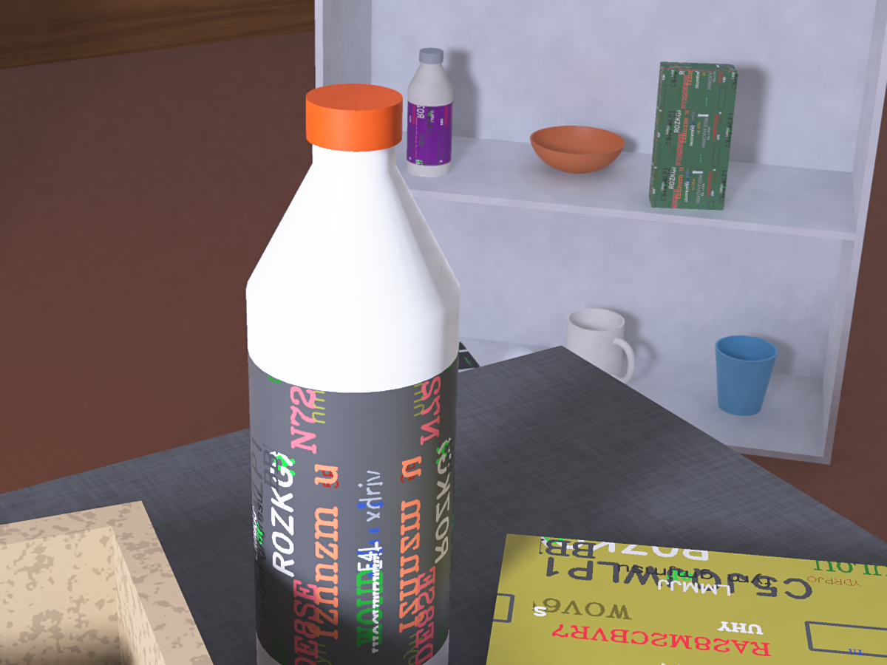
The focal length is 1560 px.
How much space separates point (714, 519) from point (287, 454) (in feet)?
0.77

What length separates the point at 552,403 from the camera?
2.493ft

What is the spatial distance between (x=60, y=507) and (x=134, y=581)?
0.19m

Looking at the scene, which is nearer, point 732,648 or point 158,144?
point 732,648

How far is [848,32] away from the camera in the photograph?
1.97m

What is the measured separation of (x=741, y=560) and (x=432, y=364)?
0.17 meters

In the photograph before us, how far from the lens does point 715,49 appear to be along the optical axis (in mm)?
2010

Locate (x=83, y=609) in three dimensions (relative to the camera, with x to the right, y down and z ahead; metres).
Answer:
(-0.119, 0.091, 0.516)

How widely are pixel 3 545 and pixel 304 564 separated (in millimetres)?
97

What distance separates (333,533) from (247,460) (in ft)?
0.65

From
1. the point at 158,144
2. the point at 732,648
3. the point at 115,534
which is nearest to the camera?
the point at 115,534

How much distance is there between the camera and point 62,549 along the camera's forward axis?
1.653 ft

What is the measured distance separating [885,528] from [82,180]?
5.391 ft

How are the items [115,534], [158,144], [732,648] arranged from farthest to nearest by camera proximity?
[158,144] → [732,648] → [115,534]

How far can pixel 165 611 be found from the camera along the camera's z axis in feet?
1.52

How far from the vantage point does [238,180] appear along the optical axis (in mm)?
2876

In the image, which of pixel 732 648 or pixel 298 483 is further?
pixel 732 648

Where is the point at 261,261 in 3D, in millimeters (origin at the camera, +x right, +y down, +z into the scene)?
(-59, -23, 502)

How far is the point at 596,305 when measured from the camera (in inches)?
86.23

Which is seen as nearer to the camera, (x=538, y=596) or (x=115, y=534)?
(x=115, y=534)

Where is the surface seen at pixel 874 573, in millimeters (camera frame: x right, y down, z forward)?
(162, 90, 587)

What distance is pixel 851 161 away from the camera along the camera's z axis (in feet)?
6.66

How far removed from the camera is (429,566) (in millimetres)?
528
